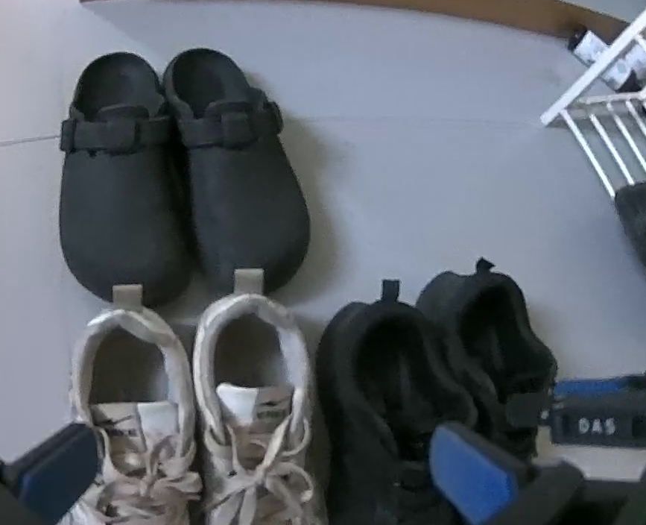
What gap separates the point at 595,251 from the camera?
70.0 centimetres

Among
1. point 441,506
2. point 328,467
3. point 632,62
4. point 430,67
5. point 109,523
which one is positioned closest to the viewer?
point 109,523

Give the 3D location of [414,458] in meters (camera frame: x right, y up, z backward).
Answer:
(0.077, -0.157, -0.427)

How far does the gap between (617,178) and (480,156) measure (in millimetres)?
267

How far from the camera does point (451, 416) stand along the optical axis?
0.432 meters

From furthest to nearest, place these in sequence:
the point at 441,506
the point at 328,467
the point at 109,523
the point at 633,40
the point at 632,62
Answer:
the point at 632,62 > the point at 633,40 > the point at 328,467 > the point at 441,506 > the point at 109,523

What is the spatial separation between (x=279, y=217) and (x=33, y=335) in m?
0.253

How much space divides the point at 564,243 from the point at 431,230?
0.673 ft

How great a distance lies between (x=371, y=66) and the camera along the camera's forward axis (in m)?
0.710

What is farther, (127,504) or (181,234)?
(181,234)

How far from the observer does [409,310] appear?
458 millimetres

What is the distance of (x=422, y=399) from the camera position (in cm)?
46.2

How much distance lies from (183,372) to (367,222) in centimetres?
28.4

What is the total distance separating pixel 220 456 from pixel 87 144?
297 millimetres

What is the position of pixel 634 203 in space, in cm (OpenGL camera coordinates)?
(40.3, 8.2, -63.2)

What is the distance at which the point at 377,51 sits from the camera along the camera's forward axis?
0.726 m

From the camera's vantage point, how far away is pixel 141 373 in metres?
0.419

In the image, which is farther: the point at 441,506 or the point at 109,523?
the point at 441,506

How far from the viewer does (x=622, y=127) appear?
30.92 inches

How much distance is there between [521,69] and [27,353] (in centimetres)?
79.3

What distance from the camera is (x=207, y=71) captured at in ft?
1.943

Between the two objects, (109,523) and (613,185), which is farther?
(613,185)

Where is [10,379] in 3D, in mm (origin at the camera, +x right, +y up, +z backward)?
(-278, -102, -432)
